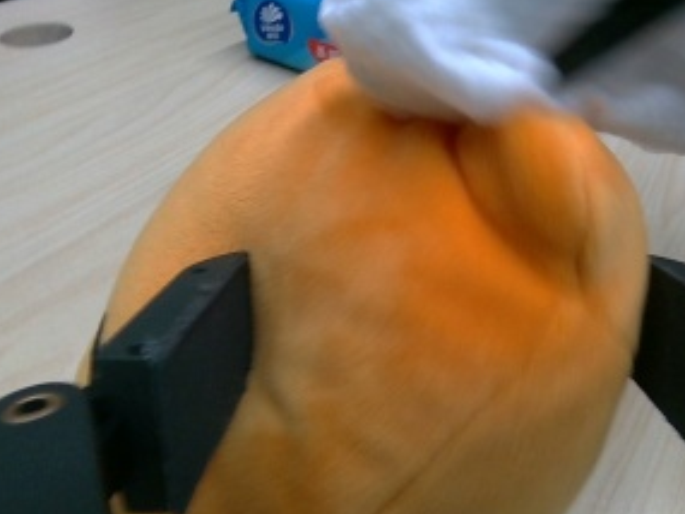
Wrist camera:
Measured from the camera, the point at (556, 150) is 3.1 inches away.
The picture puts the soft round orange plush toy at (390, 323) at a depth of 3.2 inches.
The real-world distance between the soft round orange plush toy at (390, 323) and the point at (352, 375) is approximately 0.4 inches.
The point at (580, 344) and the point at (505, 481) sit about 1.2 inches from each other.
